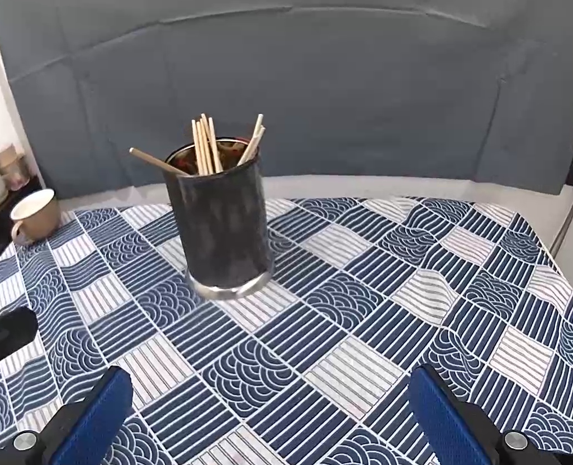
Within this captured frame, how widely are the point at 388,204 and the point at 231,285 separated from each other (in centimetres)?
30.7

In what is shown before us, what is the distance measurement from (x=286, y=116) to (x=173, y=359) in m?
0.42

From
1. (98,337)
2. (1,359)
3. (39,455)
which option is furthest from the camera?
(98,337)

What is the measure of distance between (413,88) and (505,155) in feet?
0.78

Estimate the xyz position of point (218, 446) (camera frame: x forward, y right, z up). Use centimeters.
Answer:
(25.5, -5.8, -18.6)

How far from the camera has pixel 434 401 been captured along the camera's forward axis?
90 mm

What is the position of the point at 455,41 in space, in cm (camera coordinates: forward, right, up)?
(45.5, 27.9, 32.2)

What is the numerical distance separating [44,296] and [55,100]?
0.39 m

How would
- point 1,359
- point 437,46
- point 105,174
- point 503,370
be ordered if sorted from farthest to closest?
point 105,174 → point 437,46 → point 503,370 → point 1,359

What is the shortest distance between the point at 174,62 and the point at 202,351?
17.88 inches

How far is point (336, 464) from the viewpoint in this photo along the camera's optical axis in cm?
23.9

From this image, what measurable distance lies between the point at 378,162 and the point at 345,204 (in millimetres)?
120

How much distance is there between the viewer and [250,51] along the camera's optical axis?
19.50 inches

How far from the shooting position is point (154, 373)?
317 mm

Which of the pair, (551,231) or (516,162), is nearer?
(516,162)

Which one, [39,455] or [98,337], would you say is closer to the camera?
[39,455]

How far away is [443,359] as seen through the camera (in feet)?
1.04

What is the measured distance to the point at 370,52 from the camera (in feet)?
1.59

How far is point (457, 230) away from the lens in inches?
19.78

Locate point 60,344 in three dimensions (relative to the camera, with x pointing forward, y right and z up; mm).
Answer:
(340, -278, -131)

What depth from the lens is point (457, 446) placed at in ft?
0.23

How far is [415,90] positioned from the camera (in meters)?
0.52

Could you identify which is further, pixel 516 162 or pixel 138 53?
pixel 516 162
